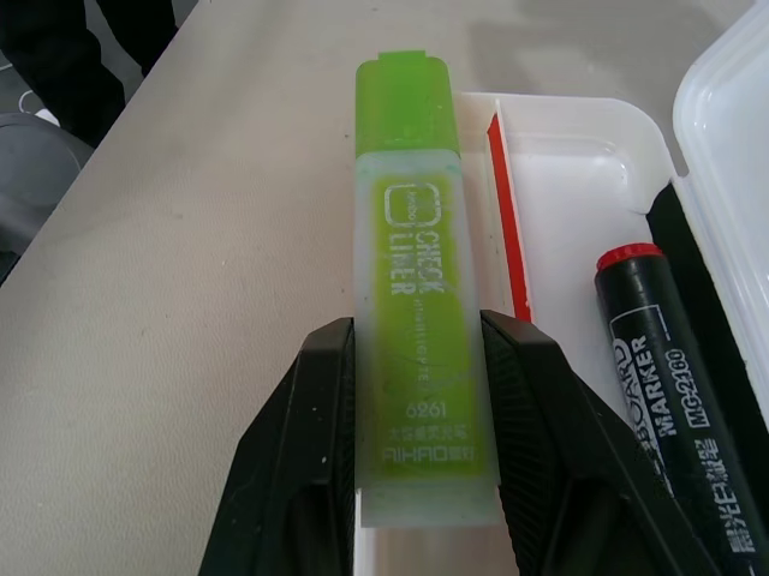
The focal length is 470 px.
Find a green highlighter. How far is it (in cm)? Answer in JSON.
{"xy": [418, 300], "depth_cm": 8.8}
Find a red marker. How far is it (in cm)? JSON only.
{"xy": [662, 361], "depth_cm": 10.7}
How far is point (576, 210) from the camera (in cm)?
14.2
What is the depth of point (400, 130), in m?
0.105
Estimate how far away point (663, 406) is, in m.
0.104
